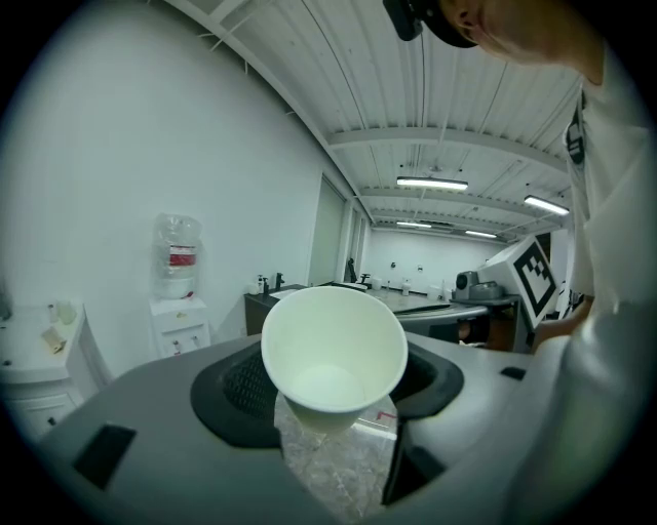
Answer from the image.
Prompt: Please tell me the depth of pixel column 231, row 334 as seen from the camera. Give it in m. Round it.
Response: 1.2

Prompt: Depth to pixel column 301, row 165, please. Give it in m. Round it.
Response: 1.7

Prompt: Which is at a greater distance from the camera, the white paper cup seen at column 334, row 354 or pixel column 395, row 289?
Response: pixel column 395, row 289

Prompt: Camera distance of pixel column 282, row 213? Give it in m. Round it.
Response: 1.6

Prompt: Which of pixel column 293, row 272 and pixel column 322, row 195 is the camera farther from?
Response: pixel column 322, row 195

